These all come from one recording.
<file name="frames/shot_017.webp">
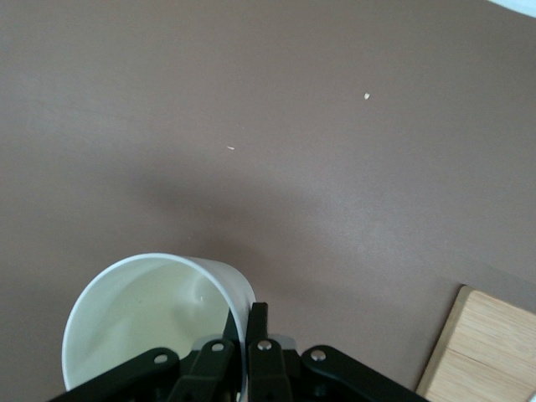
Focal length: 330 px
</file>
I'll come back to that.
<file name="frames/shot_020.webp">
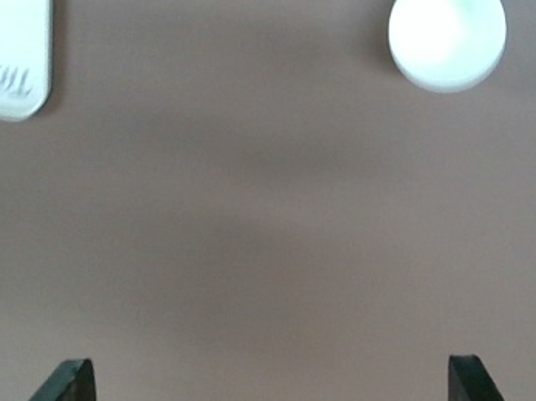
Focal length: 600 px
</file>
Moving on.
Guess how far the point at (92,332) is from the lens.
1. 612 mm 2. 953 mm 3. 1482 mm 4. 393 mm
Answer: 1
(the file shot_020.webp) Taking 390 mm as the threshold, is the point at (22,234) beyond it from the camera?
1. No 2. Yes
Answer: 2
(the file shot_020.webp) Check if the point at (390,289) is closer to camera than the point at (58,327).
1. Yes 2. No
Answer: 1
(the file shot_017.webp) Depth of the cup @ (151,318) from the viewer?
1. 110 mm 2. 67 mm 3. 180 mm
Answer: 3
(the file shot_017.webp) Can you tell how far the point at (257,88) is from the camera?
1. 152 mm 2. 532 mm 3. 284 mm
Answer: 3
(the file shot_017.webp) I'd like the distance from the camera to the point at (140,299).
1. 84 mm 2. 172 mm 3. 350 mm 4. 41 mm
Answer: 2
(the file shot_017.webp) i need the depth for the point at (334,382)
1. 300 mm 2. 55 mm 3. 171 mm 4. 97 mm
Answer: 4
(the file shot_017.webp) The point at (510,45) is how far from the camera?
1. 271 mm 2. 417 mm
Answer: 1
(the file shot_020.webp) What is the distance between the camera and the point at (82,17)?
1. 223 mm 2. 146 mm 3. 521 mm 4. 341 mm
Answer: 3
